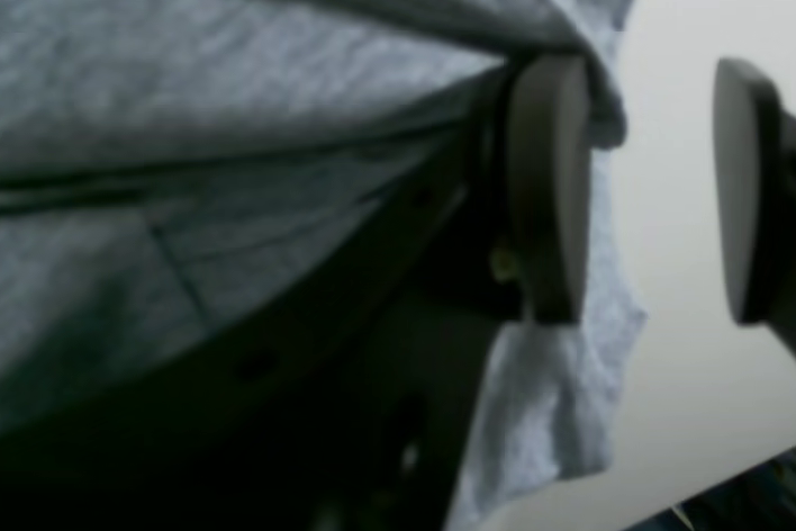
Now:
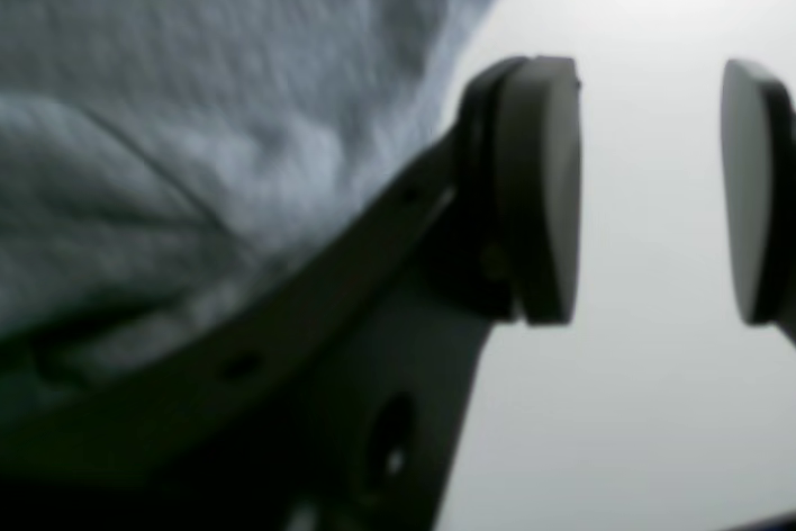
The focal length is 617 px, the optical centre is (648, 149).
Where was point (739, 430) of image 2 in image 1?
[696, 388]
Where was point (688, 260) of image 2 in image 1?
[641, 196]
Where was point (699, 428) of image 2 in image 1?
[649, 395]
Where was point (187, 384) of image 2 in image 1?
on the gripper
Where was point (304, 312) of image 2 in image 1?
on the gripper
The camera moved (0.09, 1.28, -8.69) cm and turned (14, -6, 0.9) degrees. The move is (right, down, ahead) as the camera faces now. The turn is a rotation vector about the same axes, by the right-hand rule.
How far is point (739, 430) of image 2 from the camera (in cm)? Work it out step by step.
Match in image 1: (696, 388)
Lens distortion: small
Without the rotation = (696, 388) rotated by (-14, 6, -0.9) degrees = (779, 588)
Parallax in y = 588 - 430 = 158 px
Pixels from centre = 588 - 149 = 439 px
Depth = (focal length * move down - pixels from centre * move ahead) / parallax = (617 * 1.28 - 439 * (-8.69)) / 158 = (789.76 - (-3814.91)) / 158 = 4604.67 / 158 = 29.1 cm
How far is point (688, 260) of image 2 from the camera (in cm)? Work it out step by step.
Match in image 1: (641, 196)
Lens distortion: small
Without the rotation = (641, 196) rotated by (-14, 6, -0.9) degrees = (709, 354)
Parallax in y = 354 - 260 = 94 px
Pixels from centre = 354 - 149 = 205 px
Depth = (focal length * move down - pixels from centre * move ahead) / parallax = (617 * 1.28 - 205 * (-8.69)) / 94 = (789.76 - (-1781.45)) / 94 = 2571.21 / 94 = 27.4 cm
